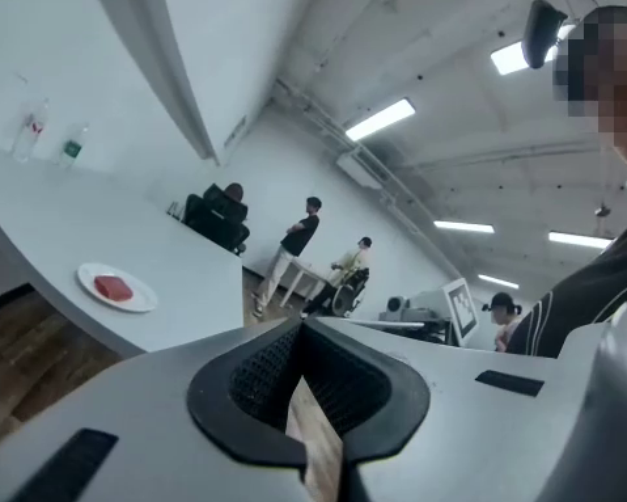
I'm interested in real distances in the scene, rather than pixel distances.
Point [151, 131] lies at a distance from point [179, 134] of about 0.47 metres.
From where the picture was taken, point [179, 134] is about 1.33 metres away.
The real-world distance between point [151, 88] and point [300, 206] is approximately 3.18 metres.
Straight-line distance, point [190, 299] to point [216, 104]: 1.65 metres.
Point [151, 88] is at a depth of 0.65 metres.
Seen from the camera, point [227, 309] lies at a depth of 0.56 metres.
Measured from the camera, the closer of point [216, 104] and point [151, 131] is point [151, 131].
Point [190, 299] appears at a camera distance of 0.48 metres.
